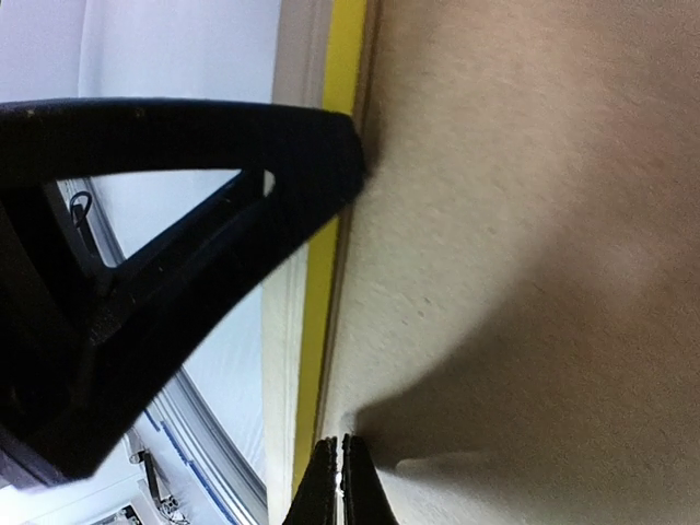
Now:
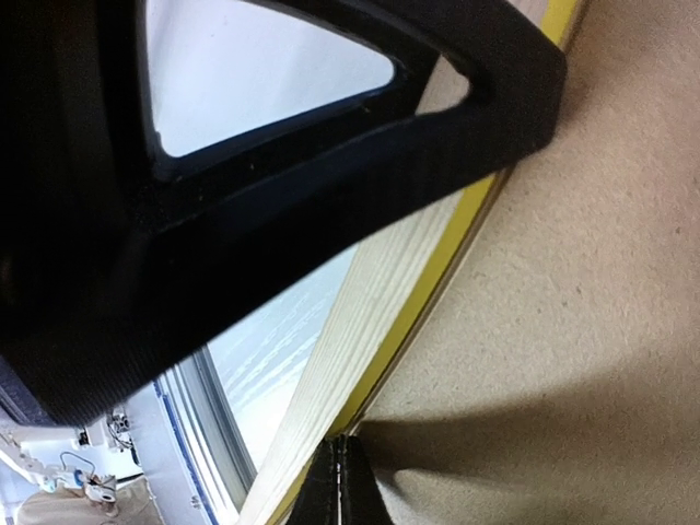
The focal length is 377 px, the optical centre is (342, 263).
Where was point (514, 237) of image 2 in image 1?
[368, 268]
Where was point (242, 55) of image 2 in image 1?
hidden
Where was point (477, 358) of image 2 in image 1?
[375, 370]
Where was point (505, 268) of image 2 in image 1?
[370, 294]
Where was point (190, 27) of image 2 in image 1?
hidden
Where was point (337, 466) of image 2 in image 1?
on the gripper
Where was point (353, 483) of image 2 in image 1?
on the gripper
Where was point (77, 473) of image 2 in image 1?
out of view
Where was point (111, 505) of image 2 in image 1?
out of view
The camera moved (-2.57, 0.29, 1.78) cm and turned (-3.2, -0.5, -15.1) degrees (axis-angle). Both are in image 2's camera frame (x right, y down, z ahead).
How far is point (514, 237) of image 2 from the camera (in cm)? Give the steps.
Match in image 1: (368, 268)
Lens distortion: too large to triangulate
Depth by eye: about 6.6 cm
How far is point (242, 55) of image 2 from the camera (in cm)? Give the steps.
Match in image 1: hidden, so can't triangulate
Depth by eye: about 14.0 cm
